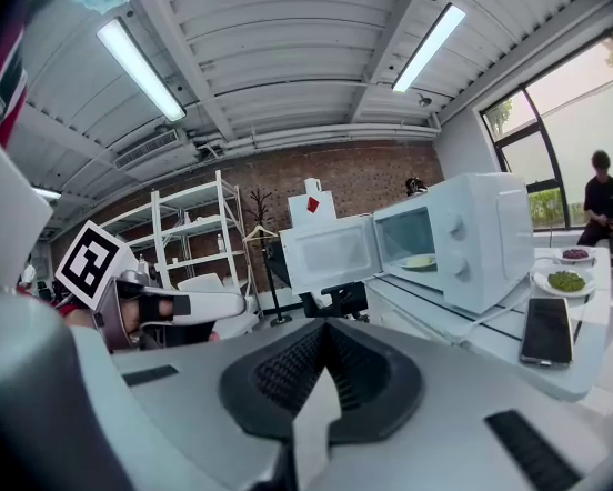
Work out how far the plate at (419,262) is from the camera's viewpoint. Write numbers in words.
forty-three centimetres

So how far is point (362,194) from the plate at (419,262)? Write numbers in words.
two hundred sixteen centimetres

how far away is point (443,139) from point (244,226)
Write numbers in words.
three hundred sixty-eight centimetres

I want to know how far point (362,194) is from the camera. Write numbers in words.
two hundred thirty-six centimetres

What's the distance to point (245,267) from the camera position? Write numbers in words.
two hundred twenty-seven centimetres

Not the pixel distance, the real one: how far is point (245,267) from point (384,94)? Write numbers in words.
three hundred twelve centimetres

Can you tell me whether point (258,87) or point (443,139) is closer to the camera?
point (258,87)

